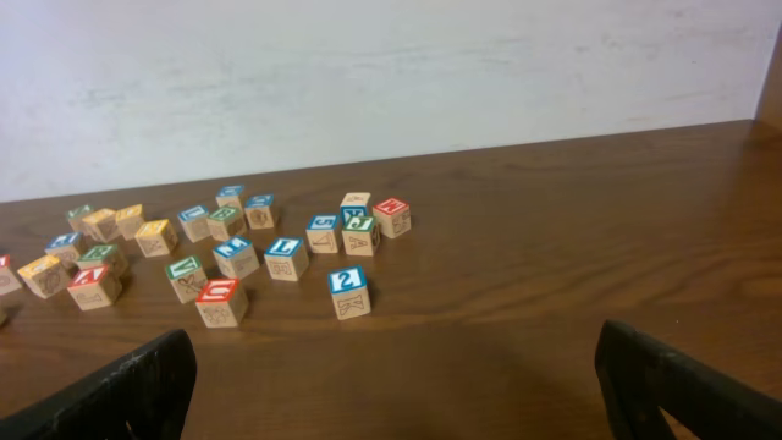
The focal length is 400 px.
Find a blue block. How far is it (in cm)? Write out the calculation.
Position in the image: (350, 285)
Opposite edges: (343, 267), (355, 315)
Size in pixels = sqrt((355 - 343)^2 + (315 - 267)^2) = 49 px
True size: about 4.1 cm
Depth = focal length * true size / size in pixels = 400 * 4.1 / 49 = 33.5 cm
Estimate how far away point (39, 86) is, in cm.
55.6
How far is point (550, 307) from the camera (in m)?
0.322
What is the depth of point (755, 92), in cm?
57.0
